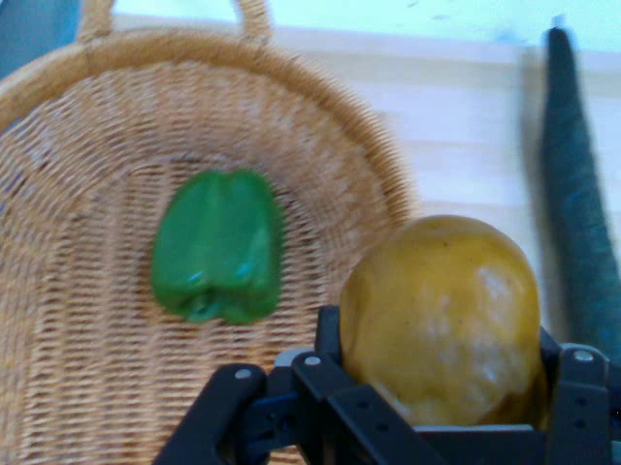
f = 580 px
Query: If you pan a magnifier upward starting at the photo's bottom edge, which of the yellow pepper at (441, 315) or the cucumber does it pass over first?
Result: The yellow pepper
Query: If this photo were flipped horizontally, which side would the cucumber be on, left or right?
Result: Left
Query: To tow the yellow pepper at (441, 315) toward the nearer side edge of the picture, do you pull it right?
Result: Yes
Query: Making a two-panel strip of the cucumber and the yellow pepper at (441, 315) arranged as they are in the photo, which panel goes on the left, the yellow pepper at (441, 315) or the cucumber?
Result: The yellow pepper
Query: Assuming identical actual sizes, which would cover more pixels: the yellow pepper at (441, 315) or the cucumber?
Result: The yellow pepper
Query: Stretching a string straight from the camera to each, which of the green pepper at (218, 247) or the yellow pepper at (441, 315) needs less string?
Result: The yellow pepper
